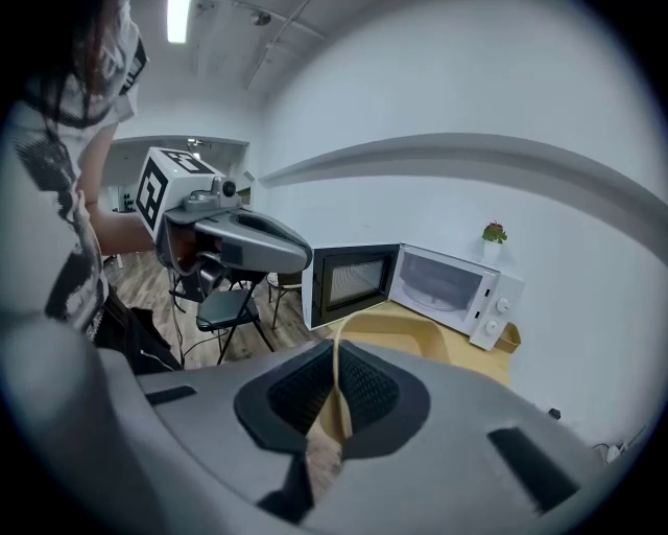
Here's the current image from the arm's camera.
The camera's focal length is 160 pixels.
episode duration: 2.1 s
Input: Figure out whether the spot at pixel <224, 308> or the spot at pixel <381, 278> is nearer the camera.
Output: spot at pixel <381, 278>
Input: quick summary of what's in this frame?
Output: A gripper's jaws are in the foreground with a beige strip-like item between them, facing an open white microwave with a small potted plant on top, while a person on the left holds another gripper with printed markers on it.
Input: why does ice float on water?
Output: Ice is less dense than liquid water because water expands as it freezes.
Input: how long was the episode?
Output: 2.1 s
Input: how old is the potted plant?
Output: Can't tell the plant's age from a photo.
